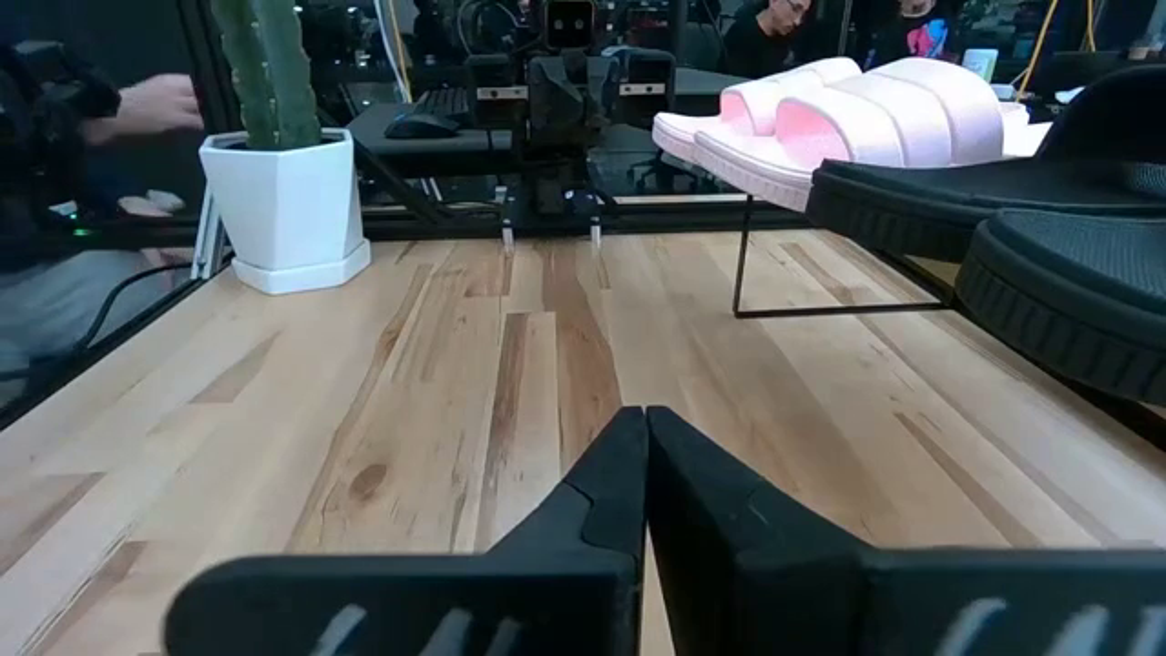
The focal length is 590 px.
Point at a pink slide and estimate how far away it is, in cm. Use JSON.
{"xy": [751, 99], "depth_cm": 27.9}
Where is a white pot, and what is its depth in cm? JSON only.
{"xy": [285, 192], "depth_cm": 53.2}
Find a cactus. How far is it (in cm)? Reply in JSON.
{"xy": [281, 135], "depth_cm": 54.2}
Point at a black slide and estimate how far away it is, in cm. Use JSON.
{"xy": [908, 210], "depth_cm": 20.6}
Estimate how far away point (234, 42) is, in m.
0.515
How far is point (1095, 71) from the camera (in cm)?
252.2
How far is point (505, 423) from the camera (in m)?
0.384
